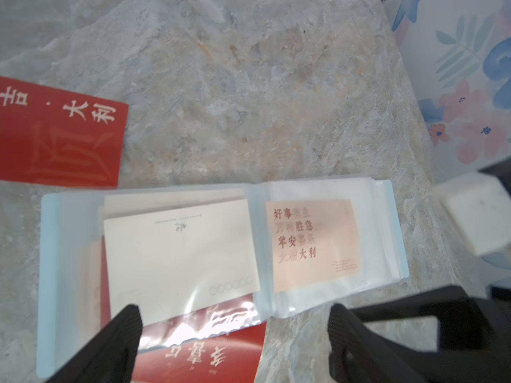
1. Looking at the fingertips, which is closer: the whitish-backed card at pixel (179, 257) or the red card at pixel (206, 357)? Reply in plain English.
Among the whitish-backed card at pixel (179, 257) and the red card at pixel (206, 357), the end effector's fingertips are closer to the whitish-backed card.
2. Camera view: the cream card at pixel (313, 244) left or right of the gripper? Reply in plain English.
To bring the tool in line with the cream card at pixel (313, 244), nudge it right.
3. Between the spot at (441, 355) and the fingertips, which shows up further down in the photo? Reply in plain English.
The spot at (441, 355) is further down in the photo.
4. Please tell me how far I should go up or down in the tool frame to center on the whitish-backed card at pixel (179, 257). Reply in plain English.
The up/down move of the end effector in its own frame that lines it up with the whitish-backed card at pixel (179, 257) is 0.073 meters down.
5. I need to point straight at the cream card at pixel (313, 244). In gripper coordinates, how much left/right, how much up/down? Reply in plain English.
To center the cream card at pixel (313, 244) on the tool axis, the gripper moves 0.096 meters right and 0.102 meters down.
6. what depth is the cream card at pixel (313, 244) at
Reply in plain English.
The distance from the camera to the cream card at pixel (313, 244) is 0.282 meters.
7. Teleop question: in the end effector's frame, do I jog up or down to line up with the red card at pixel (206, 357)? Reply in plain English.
In the end effector's frame, pointing straight at the red card at pixel (206, 357) requires the gripper to move down.
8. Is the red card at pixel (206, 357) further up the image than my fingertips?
No.
